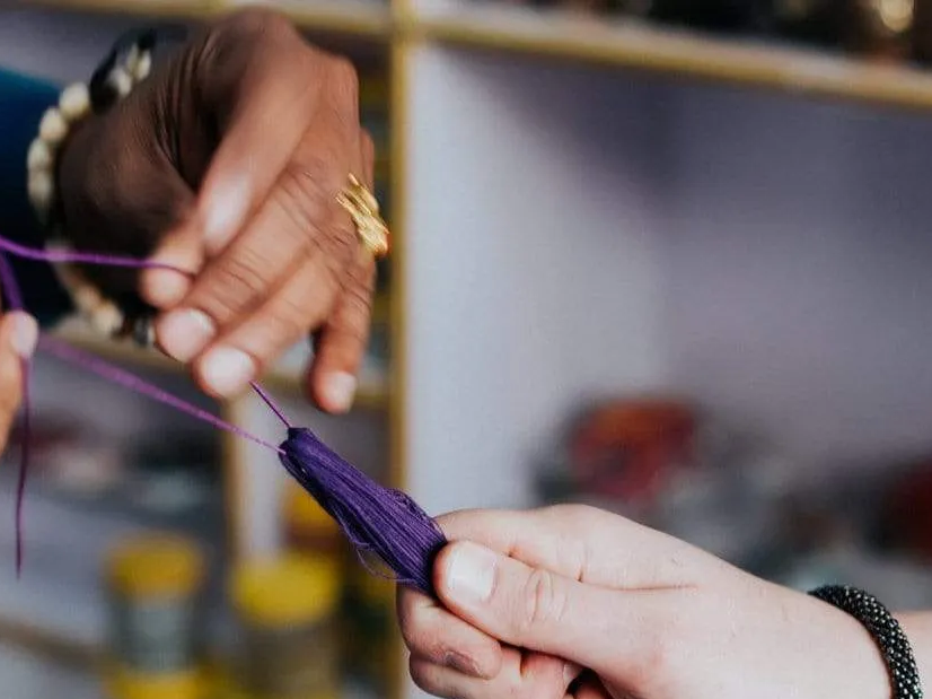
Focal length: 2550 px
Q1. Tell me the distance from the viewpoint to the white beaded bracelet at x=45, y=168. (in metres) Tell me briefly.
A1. The range from the camera to the white beaded bracelet at x=45, y=168 is 0.786 metres.

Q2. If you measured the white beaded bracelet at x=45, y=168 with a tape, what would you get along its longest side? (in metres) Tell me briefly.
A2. The length of the white beaded bracelet at x=45, y=168 is about 0.085 metres.

